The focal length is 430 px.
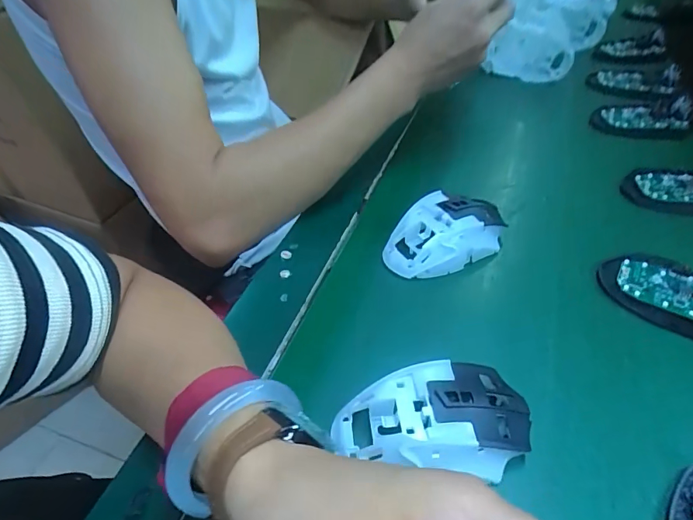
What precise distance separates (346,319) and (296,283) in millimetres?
52

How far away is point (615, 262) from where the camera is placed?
355 millimetres

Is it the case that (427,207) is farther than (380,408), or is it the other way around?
(427,207)

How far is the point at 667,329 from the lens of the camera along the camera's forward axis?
1.036 feet

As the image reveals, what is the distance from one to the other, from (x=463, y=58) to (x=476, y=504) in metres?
0.368

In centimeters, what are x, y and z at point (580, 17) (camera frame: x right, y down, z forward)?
(35.2, -36.4, 67.2)

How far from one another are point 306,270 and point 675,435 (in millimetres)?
280

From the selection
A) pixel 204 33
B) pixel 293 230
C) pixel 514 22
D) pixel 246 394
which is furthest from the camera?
pixel 514 22

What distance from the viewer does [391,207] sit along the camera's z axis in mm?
434

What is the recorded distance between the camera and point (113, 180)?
804 millimetres

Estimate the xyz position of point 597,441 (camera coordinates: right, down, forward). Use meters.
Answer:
(0.155, 0.112, 0.260)

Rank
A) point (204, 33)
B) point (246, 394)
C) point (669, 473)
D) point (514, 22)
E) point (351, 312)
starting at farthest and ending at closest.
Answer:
point (514, 22) → point (204, 33) → point (351, 312) → point (669, 473) → point (246, 394)

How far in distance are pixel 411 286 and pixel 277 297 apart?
4.51 inches

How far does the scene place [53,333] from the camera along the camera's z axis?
0.714 feet

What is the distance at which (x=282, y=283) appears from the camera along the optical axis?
369 millimetres

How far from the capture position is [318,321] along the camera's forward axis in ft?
1.204

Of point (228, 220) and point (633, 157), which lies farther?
point (633, 157)

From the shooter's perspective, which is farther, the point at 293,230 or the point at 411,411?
the point at 293,230

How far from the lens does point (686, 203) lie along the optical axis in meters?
0.409

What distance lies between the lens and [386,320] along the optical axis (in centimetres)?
35.4

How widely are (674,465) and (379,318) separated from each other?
0.691 ft

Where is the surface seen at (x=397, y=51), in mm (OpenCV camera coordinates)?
(44, -179, 386)

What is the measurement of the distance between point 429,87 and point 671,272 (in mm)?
265
